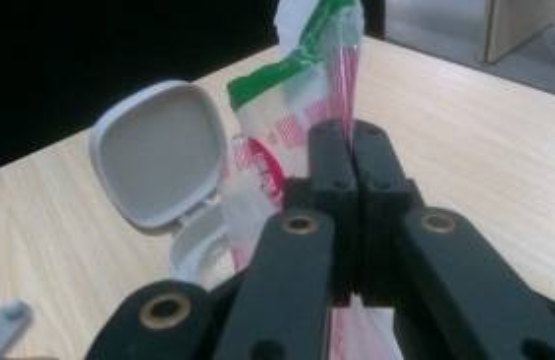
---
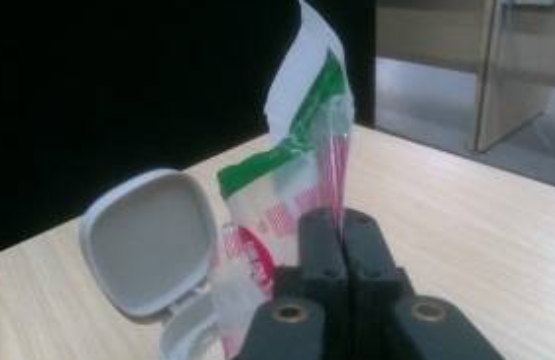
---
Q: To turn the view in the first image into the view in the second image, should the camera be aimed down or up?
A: Up
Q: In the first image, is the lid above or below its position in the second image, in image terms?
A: Above
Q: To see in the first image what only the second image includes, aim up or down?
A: Up
